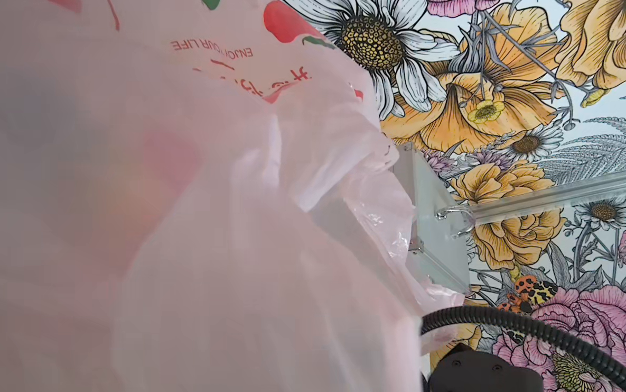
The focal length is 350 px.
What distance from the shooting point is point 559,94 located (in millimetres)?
580

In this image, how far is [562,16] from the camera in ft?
1.55

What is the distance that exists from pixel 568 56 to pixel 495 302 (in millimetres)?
542

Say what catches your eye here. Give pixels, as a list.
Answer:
- bag (147, 265)

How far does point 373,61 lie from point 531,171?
476 mm

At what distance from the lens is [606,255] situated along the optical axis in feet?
2.30

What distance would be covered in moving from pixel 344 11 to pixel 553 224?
2.266 ft

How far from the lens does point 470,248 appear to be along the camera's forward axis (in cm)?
91.0

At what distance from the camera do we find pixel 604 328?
654mm

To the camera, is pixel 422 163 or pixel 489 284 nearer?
pixel 422 163

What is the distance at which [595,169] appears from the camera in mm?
729

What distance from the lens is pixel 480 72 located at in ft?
1.86

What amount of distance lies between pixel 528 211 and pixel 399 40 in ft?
1.90

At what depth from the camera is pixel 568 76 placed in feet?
1.80

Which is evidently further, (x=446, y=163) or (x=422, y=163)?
(x=446, y=163)

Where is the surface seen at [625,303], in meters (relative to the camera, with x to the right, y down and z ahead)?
(0.657, 0.211, 0.648)

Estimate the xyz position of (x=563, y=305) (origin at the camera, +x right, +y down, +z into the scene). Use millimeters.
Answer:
(568, 231, 718)
